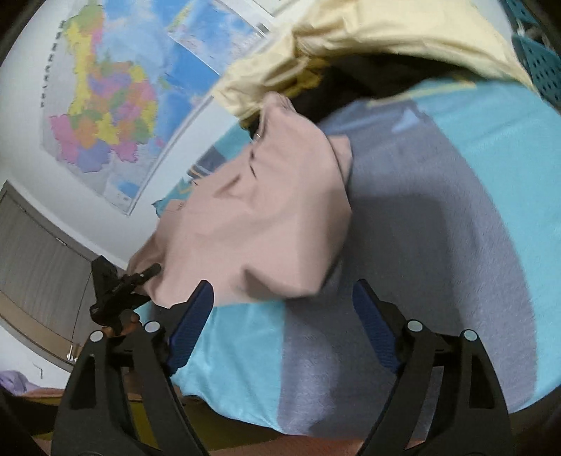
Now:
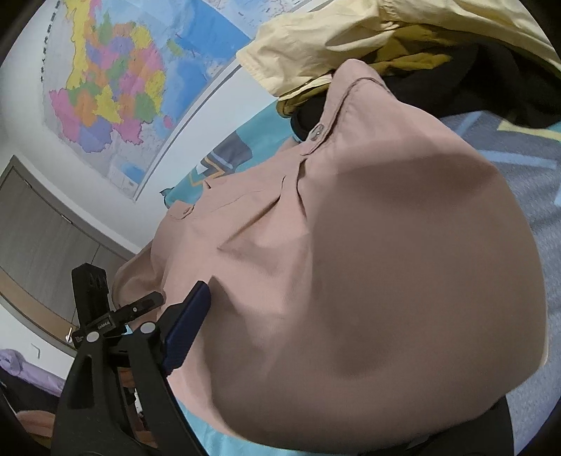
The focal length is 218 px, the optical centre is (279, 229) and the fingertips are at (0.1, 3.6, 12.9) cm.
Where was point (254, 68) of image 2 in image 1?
[222, 100]
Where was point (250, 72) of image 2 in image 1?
[220, 102]
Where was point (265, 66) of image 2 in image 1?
[229, 98]
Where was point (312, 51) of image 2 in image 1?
[255, 87]
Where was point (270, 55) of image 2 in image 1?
[231, 92]
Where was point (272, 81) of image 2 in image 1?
[234, 108]
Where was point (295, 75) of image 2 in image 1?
[247, 102]
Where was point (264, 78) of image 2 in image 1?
[229, 106]
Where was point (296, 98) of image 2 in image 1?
[250, 117]
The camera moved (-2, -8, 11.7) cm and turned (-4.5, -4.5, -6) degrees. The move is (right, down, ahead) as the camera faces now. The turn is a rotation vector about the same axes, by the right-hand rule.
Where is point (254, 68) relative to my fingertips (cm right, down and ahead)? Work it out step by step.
In image 1: (222, 100)
Lens distortion: too large to triangulate
Depth ≈ 16.7 cm
Right of the camera ≈ -2.5 cm
Down from the camera ≈ -15.7 cm
Offset = (right, down, depth) − fingertips = (-2.5, -15.7, 16.7) − (0.1, 3.6, 12.9) = (-2.6, -19.3, 3.8) cm
Between the fingers? no
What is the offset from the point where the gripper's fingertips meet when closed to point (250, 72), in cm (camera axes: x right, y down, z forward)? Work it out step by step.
In image 1: (220, 102)
Lens distortion: too large to triangulate
Depth ≈ 17.1 cm
Right of the camera ≈ -2.8 cm
Down from the camera ≈ -15.5 cm
Offset = (right, down, depth) − fingertips = (-2.8, -15.5, 17.1) − (0.1, 3.6, 12.9) = (-2.9, -19.1, 4.2) cm
Between the fingers? no
